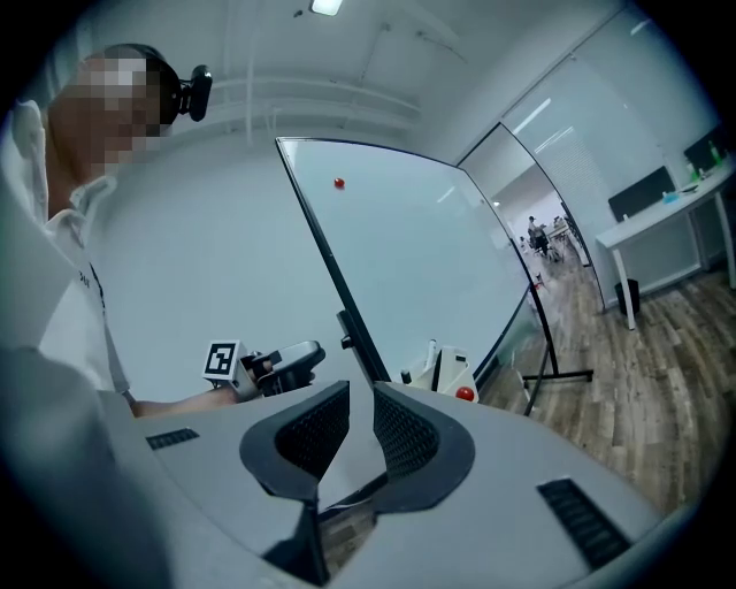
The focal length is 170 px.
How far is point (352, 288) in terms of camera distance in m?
0.349

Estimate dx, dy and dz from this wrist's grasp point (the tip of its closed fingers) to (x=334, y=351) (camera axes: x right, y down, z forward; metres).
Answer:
(-0.195, 0.296, 0.915)

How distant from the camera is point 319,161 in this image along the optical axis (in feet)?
1.387

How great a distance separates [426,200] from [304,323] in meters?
0.902

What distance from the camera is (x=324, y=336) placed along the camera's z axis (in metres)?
1.030

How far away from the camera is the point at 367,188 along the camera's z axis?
0.464m

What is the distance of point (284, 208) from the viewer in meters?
1.157

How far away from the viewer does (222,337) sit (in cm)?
79.6

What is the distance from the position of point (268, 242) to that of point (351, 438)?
1.366 meters

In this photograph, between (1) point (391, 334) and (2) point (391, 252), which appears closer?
(1) point (391, 334)

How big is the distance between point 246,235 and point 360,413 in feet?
4.508

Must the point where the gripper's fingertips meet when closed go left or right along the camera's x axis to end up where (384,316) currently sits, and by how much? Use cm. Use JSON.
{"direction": "right", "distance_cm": 4.4}

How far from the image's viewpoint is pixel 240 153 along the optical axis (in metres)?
1.117

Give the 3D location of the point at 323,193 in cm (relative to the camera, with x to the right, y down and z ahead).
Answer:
(-10.9, -25.3, 39.3)

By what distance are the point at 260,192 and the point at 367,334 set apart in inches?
56.34

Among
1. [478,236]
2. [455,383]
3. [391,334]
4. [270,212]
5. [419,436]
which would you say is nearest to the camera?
[419,436]

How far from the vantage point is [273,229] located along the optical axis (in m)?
1.082

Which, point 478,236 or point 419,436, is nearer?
point 419,436

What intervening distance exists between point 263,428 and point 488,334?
0.635 m

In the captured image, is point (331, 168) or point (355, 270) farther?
point (331, 168)

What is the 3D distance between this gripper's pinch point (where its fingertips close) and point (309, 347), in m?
0.193

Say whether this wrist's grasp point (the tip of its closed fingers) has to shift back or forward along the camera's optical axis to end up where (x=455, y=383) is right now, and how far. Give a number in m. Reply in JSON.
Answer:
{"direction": "forward", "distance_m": 0.153}

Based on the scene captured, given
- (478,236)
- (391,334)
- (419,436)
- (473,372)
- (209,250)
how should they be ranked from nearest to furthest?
(419,436) < (391,334) < (473,372) < (478,236) < (209,250)

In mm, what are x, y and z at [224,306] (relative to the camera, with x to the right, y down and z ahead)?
(-829, 71, 845)

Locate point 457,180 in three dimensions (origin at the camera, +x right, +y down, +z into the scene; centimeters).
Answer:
(51.0, -64.9, 81.4)

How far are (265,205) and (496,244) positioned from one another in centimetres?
152.2

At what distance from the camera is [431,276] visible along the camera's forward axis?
0.460m
